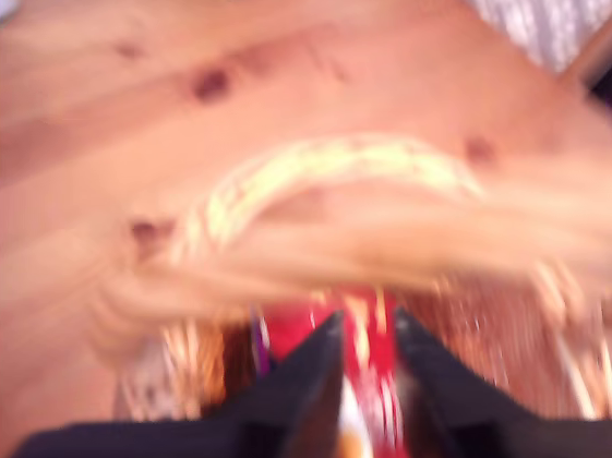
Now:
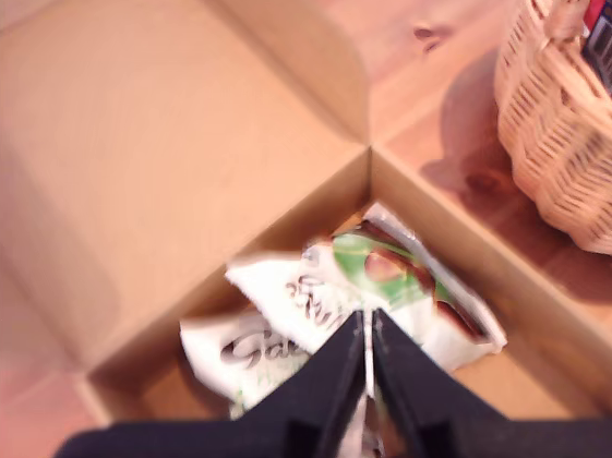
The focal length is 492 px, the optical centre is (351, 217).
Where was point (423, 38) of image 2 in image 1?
[143, 240]
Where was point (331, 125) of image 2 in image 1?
out of view
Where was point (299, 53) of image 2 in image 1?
out of view
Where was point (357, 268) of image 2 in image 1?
out of view
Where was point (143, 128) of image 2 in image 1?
out of view
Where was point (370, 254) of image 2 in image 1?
out of view
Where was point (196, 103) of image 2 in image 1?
out of view
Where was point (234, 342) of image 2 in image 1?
out of view
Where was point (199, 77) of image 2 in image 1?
out of view
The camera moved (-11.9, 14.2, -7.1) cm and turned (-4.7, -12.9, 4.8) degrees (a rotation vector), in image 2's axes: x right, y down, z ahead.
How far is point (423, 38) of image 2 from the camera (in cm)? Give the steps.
In image 1: (143, 240)
Lens distortion: small
Without the rotation = (143, 240) rotated by (4.7, 12.9, -4.8) degrees = (265, 211)
Shift in y = 211 - 38 = 173 px
Pixels from centre = 211 - 217 = -6 px
Depth = (focal length * move down - pixels from centre * move ahead) / shift = (492 * 14.2 - (-6) * (-7.1)) / 173 = (6986.4 - 42.6) / 173 = 6943.8 / 173 = 40.1 cm
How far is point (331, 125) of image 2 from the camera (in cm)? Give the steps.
In image 1: out of view, so can't triangulate
Depth by eye: about 29.1 cm
